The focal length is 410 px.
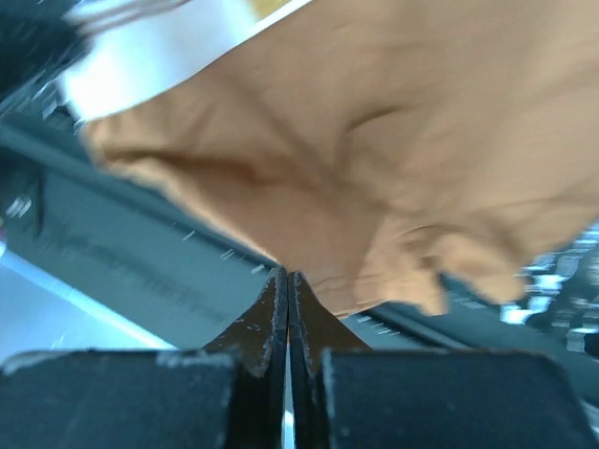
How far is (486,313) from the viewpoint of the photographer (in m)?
0.257

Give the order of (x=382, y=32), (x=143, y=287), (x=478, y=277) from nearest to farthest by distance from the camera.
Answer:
(x=382, y=32) → (x=478, y=277) → (x=143, y=287)

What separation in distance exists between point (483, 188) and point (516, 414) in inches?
8.78

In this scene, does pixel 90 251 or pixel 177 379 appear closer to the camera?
pixel 177 379

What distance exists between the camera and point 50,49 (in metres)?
0.130

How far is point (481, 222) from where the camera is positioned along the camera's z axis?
0.240 meters

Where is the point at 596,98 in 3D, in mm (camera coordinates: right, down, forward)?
(145, -62, 201)

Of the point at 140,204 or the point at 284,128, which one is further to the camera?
the point at 140,204

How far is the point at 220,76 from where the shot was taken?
245 mm

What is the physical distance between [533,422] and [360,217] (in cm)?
23.3

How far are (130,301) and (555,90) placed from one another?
1.148ft

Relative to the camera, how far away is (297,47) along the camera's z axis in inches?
9.55

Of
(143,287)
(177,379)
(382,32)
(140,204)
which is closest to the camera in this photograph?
(177,379)

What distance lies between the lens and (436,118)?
23.0cm

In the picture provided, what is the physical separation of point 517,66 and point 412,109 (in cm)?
5.5

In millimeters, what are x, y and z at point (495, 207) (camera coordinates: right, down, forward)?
(112, -10, 234)

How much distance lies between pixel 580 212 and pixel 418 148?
92 mm

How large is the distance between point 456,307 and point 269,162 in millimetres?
150

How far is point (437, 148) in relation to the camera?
0.772ft

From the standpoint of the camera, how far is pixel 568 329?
9.53 inches

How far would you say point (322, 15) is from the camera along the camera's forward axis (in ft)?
0.765

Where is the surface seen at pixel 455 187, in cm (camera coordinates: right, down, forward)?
(9.0, -2.1, 23.9)
